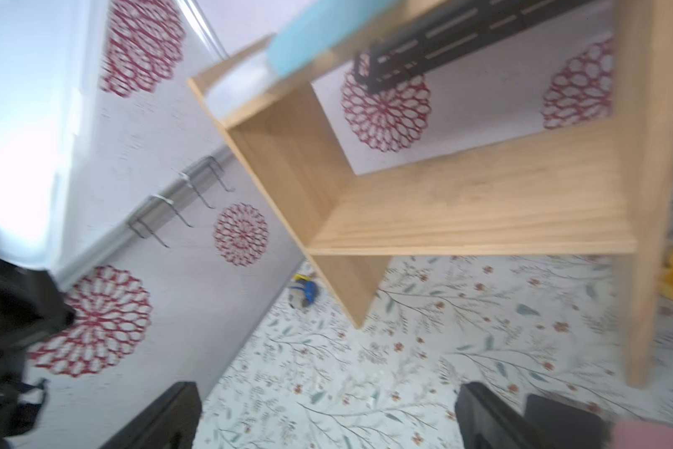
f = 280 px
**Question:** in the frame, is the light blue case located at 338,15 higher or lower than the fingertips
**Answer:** higher

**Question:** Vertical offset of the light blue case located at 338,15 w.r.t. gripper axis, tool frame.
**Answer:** up: 0.120 m

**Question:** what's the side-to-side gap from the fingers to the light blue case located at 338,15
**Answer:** right: 0.004 m

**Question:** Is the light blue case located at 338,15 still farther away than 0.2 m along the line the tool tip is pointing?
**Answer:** no

